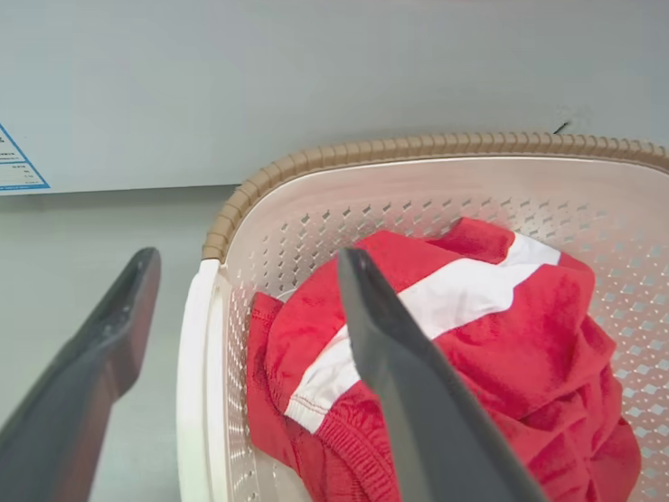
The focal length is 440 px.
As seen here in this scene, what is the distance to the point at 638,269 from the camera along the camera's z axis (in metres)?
0.30

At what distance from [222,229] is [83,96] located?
127mm

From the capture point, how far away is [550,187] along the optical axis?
0.27 metres

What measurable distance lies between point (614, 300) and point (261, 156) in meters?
0.24

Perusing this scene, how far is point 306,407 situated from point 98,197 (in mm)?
236

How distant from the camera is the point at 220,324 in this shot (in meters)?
0.18

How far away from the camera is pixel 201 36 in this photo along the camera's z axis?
0.20 metres

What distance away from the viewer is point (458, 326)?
25.9 cm

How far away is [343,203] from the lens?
23.5cm

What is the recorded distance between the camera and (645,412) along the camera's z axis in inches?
11.64

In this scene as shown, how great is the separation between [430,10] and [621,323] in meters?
0.23

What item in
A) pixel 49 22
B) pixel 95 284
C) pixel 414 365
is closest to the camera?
pixel 414 365

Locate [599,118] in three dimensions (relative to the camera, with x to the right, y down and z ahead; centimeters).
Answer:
(17.3, -8.8, 32.1)

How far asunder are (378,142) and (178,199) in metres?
0.20

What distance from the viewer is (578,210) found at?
0.28 m

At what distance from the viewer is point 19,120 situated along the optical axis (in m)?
0.23

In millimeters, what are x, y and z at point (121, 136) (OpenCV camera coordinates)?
(-134, -74, 260)

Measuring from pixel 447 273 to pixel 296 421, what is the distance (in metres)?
0.11

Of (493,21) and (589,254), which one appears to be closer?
(493,21)

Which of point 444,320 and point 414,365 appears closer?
point 414,365

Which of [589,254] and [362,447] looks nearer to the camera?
[362,447]

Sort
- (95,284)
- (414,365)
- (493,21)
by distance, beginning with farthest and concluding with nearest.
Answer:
(95,284), (493,21), (414,365)

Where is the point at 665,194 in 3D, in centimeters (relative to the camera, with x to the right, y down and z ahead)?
(17.7, -3.0, 26.7)
